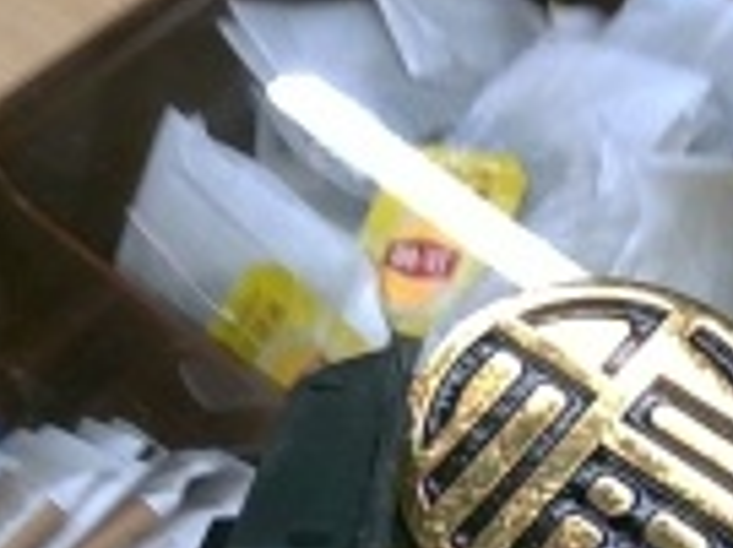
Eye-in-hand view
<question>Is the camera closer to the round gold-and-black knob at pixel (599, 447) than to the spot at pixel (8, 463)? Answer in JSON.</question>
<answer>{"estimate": true}</answer>
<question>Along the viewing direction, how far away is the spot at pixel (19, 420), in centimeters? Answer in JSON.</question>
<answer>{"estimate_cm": 20.0}</answer>
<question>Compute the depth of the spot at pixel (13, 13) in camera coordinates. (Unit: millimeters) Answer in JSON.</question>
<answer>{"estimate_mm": 314}</answer>
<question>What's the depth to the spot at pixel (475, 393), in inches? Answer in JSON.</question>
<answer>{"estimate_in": 3.7}</answer>
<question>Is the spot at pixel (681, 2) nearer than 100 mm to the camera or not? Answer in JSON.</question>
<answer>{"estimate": false}</answer>
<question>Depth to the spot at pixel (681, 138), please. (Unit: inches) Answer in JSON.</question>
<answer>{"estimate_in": 7.1}</answer>
